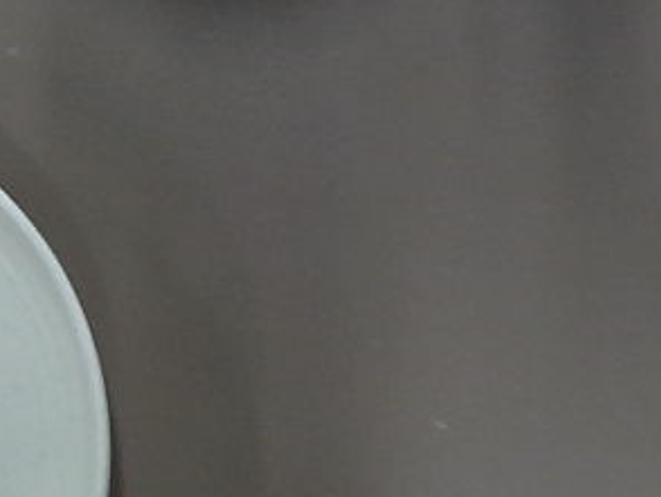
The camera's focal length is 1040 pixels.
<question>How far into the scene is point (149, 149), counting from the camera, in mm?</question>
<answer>313</answer>
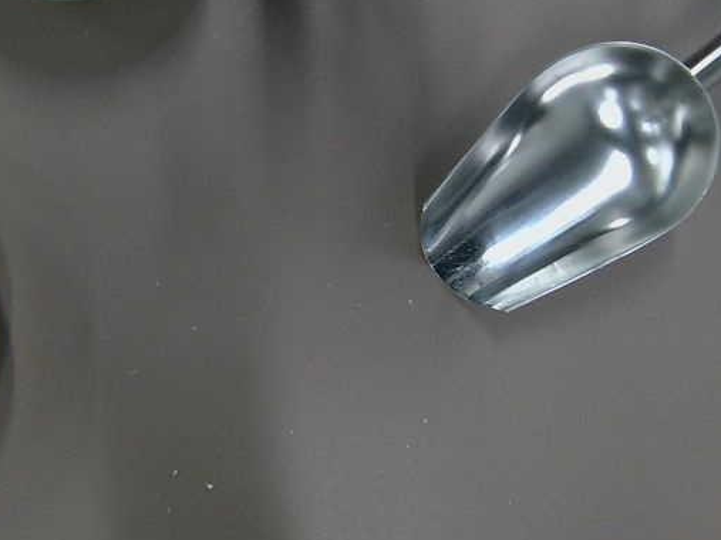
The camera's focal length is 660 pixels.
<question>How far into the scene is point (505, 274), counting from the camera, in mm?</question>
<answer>341</answer>
